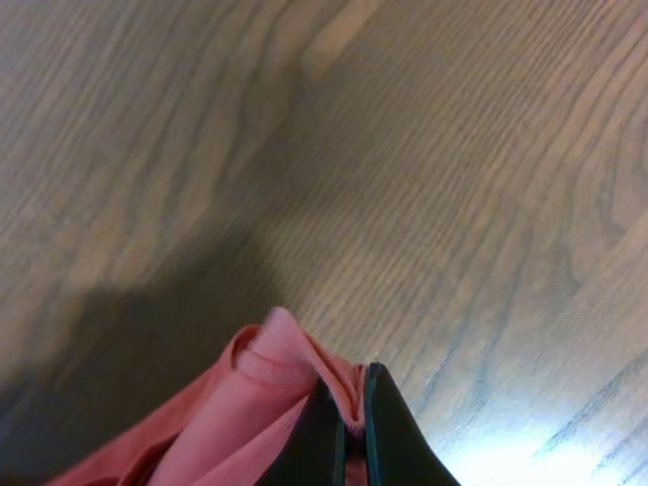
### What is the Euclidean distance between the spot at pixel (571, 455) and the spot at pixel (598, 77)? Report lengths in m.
0.195

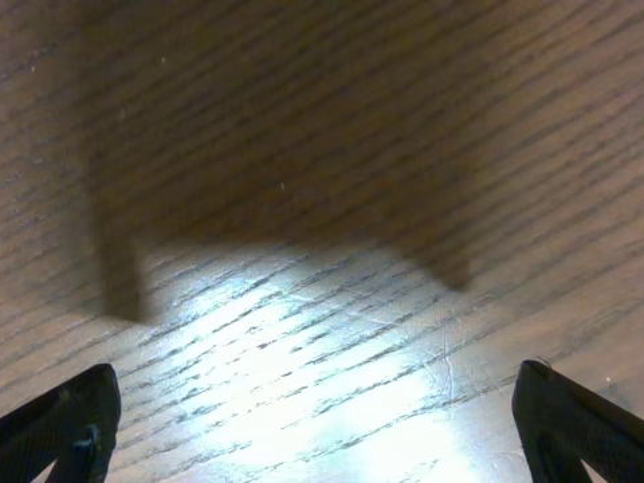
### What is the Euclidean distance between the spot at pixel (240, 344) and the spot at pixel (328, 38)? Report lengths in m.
0.079

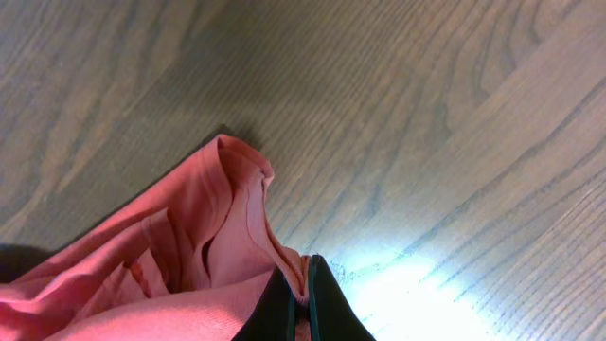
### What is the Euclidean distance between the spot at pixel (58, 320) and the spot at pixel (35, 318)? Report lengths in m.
0.014

